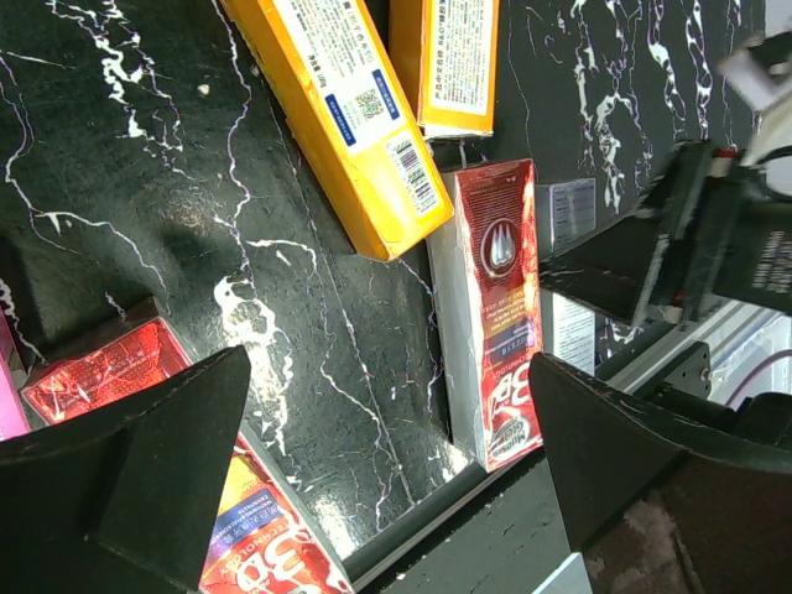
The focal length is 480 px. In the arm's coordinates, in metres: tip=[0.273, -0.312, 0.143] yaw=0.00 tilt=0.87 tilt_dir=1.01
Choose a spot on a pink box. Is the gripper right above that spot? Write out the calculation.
Pink box: pixel (15, 426)
Spot straight below the gripper: (263, 303)
Gap right in the image ~ -0.106 m
Gap up in the image ~ -0.033 m
Image right, in the arm's axes = (cos(yaw), sin(yaw)) = (cos(0.00), sin(0.00)) = (1.000, 0.000)
Image up, in the arm's axes = (-sin(yaw), cos(yaw)) = (0.000, 1.000)
Move = gap right * image right + gap up * image up = -0.106 * (1.000, 0.000) + (-0.033) * (0.000, 1.000) = (-0.106, -0.033) m
New position = tip + move = (0.273, -0.312) + (-0.106, -0.033) = (0.167, -0.345) m
Length of the move = sqrt((-0.106)**2 + (-0.033)**2) = 0.111 m
Lined up (within 0.02 m)? 0.111 >= 0.02, so no
